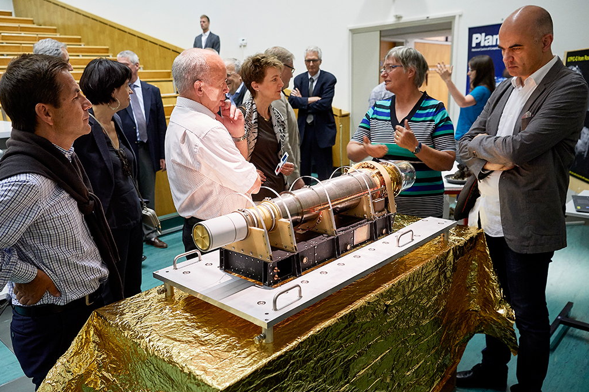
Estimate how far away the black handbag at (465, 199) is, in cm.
199.8
